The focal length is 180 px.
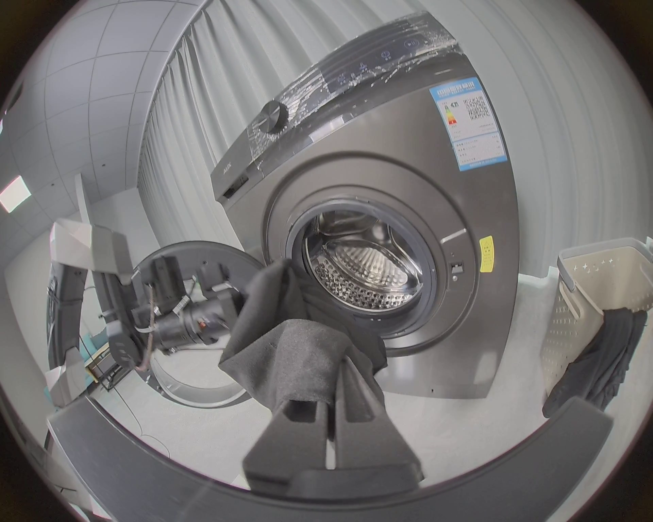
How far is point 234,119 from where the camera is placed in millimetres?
820

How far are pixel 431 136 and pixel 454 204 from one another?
0.304ft

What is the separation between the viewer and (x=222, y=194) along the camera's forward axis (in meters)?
0.401

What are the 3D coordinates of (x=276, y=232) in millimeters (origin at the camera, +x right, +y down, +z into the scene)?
(-115, -64, 395)

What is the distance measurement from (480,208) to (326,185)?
23.4 cm

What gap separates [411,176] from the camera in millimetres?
210

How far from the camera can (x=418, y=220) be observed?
239 millimetres

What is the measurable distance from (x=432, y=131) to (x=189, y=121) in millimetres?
1828

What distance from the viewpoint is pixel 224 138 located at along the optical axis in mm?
909

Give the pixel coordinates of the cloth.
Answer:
(292, 347)

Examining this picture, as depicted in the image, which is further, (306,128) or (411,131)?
(306,128)

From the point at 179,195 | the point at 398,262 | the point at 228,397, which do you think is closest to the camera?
the point at 228,397

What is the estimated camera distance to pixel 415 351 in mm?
348

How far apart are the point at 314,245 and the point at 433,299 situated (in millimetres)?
440

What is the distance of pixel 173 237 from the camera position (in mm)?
2136

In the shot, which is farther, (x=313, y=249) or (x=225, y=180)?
(x=313, y=249)

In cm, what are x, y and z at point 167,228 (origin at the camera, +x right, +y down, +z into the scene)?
(-250.5, -50.9, 216.8)

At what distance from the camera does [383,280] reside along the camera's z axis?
63.8 cm
